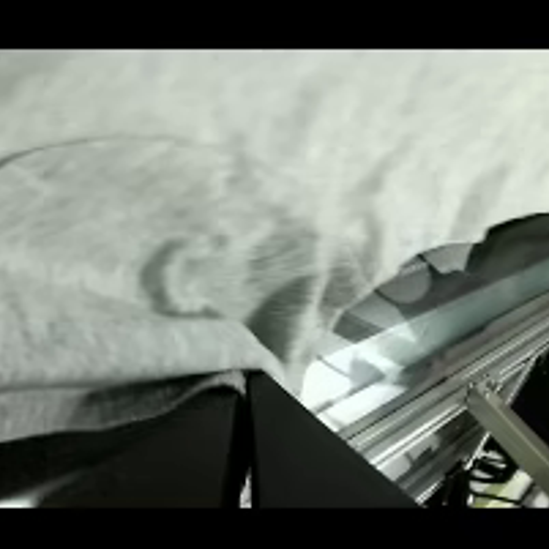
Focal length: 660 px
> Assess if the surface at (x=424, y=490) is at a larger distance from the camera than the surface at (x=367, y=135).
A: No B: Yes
B: Yes
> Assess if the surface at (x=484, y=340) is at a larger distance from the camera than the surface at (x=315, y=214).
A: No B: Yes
B: Yes
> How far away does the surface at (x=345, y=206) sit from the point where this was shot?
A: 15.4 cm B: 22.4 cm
B: 22.4 cm
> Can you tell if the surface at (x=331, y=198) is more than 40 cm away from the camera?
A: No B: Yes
A: No
